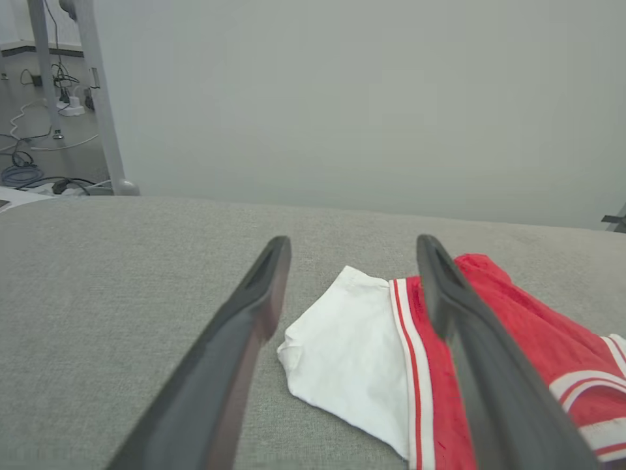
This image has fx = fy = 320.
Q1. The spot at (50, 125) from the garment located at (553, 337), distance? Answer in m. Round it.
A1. 1.92

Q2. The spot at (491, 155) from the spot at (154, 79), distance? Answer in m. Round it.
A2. 0.66

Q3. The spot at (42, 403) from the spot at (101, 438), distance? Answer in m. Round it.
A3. 0.05

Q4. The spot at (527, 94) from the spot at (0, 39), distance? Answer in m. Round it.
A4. 3.15

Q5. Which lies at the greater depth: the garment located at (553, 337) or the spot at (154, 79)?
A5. spot at (154, 79)

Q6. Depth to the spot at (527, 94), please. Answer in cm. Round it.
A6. 56

